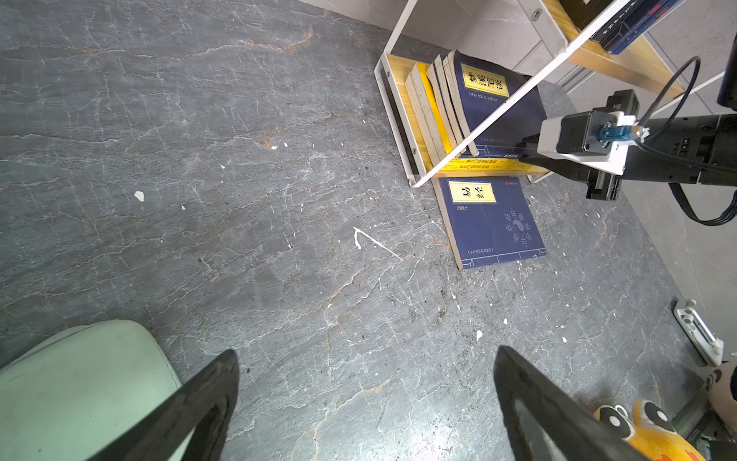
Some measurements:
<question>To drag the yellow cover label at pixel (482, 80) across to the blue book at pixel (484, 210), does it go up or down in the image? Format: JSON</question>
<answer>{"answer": "down"}</answer>
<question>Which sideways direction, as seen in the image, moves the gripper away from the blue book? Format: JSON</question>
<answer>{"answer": "left"}</answer>
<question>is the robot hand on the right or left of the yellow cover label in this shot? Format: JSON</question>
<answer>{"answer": "left"}</answer>
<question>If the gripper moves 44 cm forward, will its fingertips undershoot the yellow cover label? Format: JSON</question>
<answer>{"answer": false}</answer>
